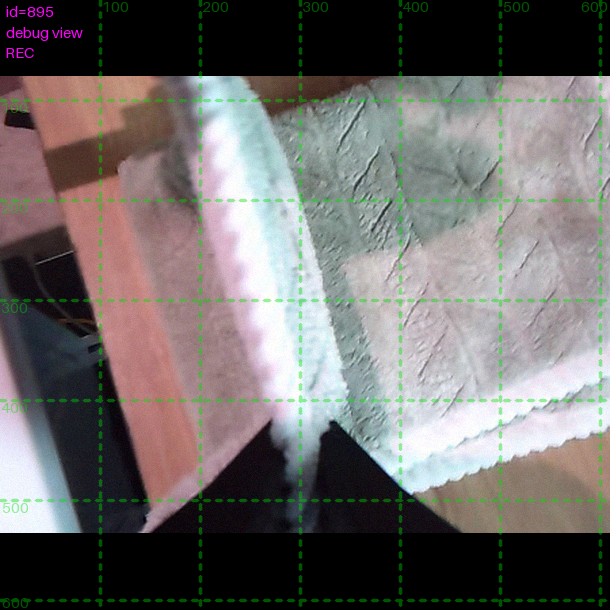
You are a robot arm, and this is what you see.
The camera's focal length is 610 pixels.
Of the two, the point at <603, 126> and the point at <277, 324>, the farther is the point at <603, 126>.
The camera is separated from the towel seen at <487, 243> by 8.6in.
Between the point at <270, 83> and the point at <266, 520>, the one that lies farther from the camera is the point at <270, 83>.
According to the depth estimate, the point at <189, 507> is 3.5in from the camera.
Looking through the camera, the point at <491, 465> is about 8.3in away.
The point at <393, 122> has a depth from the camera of 8.9in.
